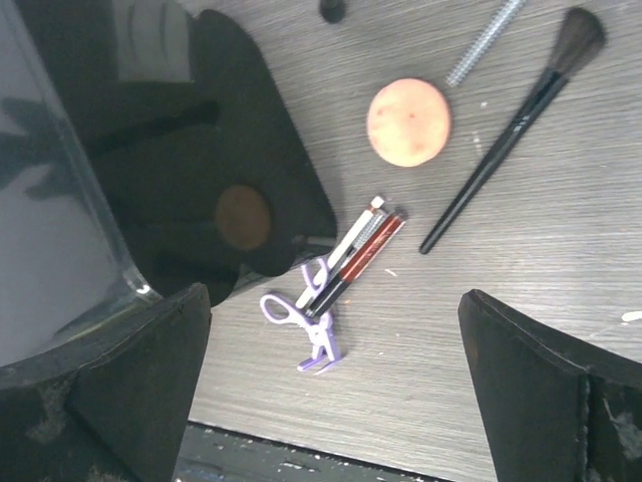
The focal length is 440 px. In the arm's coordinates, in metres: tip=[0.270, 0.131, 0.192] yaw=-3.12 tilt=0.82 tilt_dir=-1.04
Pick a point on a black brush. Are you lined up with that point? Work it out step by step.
Black brush: at (582, 39)
Where the gripper would land if lowered straight down: (455, 230)
Gap right in the picture ≈ 0.071 m
Gap up in the picture ≈ 0.116 m
Picture right, in the arm's axes = (cos(yaw), sin(yaw)) = (cos(-3.12), sin(-3.12)) = (-1.000, -0.022)
Picture up, in the arm's axes = (-sin(yaw), cos(yaw)) = (0.022, -1.000)
Move = gap right * picture right + gap up * picture up = 0.071 * (-1.000, -0.022) + 0.116 * (0.022, -1.000) = (-0.068, -0.118) m
Target = tip + move = (0.270, 0.131) + (-0.068, -0.118) = (0.202, 0.013) m
Length of the move = sqrt((-0.068)^2 + (-0.118)^2) = 0.136 m
Lined up (within 0.02 m)? 0.136 >= 0.02, so no
